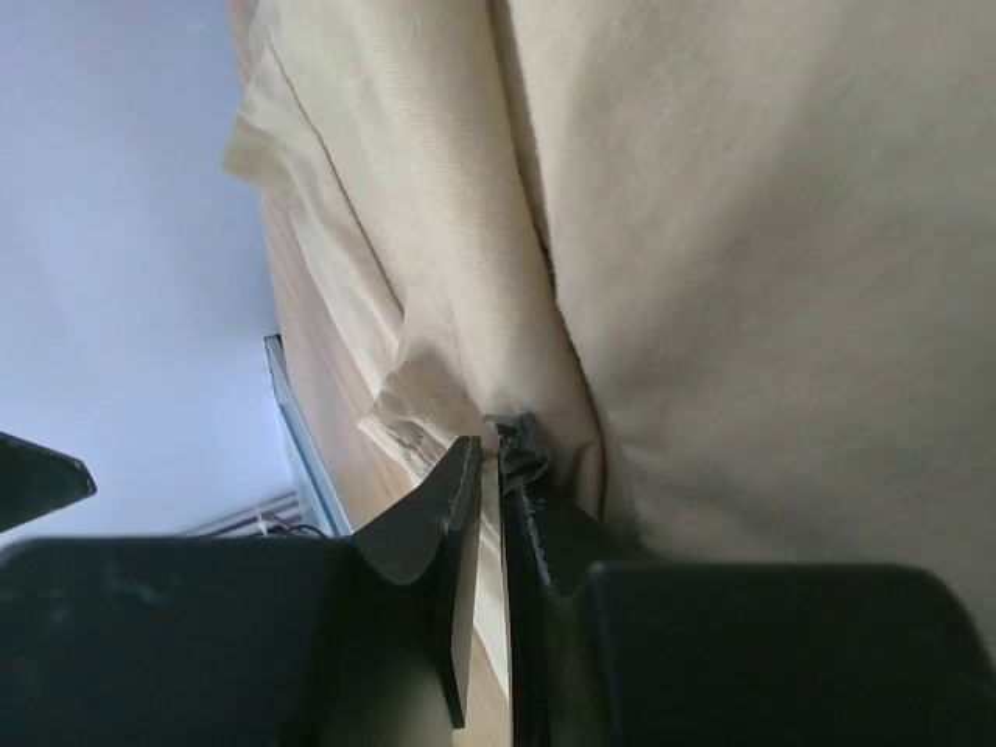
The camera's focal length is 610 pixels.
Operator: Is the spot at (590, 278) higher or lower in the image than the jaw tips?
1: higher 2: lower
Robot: 1
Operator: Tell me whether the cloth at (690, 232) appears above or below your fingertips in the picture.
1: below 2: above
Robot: 2
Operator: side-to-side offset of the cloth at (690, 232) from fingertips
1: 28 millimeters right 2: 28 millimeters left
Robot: 1
